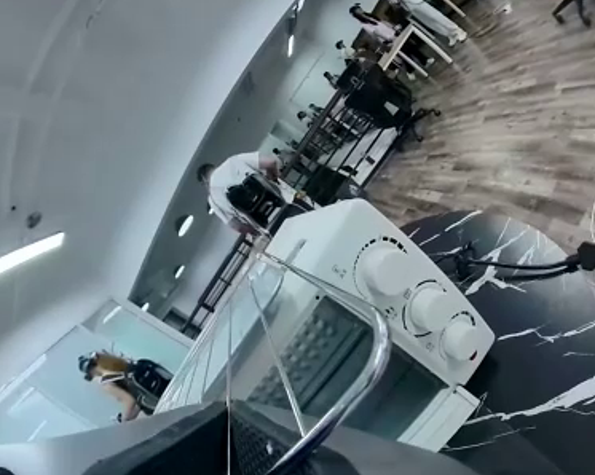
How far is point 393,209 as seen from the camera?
2.24 metres

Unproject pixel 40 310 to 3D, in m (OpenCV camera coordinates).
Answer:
(-3.522, 0.862, 2.022)

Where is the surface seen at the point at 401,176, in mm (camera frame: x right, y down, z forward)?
(1054, -631, 2513)

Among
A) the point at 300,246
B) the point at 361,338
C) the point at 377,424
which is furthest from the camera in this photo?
the point at 361,338

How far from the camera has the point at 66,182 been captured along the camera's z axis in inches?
90.21

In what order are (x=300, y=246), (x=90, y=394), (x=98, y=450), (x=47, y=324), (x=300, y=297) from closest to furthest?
(x=98, y=450), (x=300, y=297), (x=300, y=246), (x=90, y=394), (x=47, y=324)

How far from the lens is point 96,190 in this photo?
9.120 feet

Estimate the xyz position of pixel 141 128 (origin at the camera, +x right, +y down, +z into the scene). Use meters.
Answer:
(-1.980, -1.588, 2.756)

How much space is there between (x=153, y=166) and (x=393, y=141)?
3123mm

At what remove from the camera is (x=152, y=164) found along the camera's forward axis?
2.96 m

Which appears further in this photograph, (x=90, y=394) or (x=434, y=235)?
(x=90, y=394)

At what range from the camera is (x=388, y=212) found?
2276 millimetres

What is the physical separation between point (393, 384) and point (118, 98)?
373.6 cm

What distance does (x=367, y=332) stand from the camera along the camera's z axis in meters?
0.42

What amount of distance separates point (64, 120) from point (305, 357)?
3.47 m

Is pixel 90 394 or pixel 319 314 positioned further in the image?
pixel 90 394

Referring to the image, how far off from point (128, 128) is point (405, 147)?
3.46m

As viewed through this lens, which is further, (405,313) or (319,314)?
(319,314)

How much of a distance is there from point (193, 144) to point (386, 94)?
2.33 metres

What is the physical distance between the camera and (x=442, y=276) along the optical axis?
8.59 inches

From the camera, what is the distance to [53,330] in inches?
76.49

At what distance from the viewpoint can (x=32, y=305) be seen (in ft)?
6.38

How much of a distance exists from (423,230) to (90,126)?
3580 millimetres
